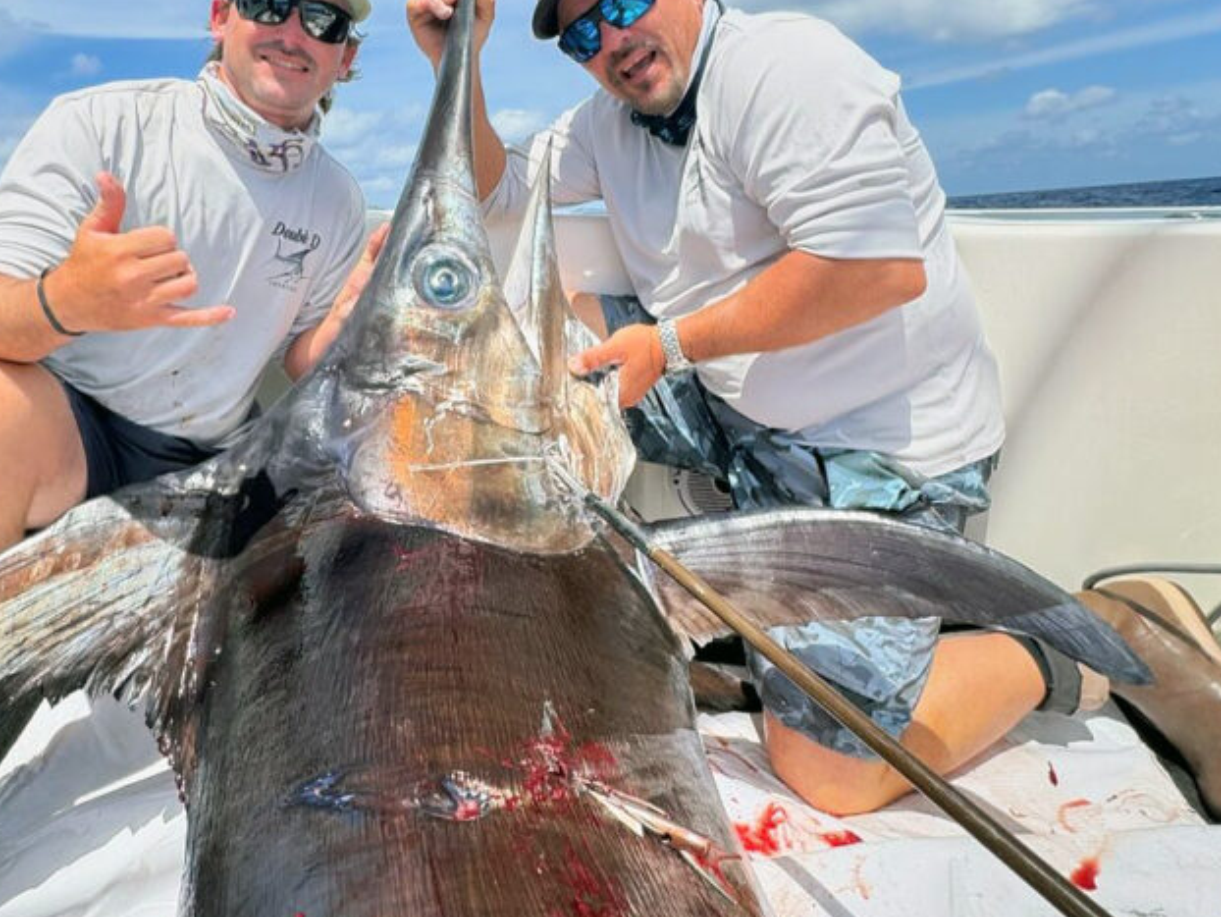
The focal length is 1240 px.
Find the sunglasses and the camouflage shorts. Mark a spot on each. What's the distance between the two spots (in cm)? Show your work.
Sunglasses: pixel (289, 2), depth ≈ 137.2 cm
Camouflage shorts: pixel (811, 484), depth ≈ 131.1 cm
Offset in the image plane ≈ 77.1 cm
Depth offset = 137.2 − 131.1 = 6.1 cm
Straight-line distance = √(offset in the image plane² + depth offset²) = √(77.1² + 6.1²) = 77.3 cm
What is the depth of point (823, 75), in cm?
121.2
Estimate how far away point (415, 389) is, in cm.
99.8
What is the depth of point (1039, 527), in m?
1.631
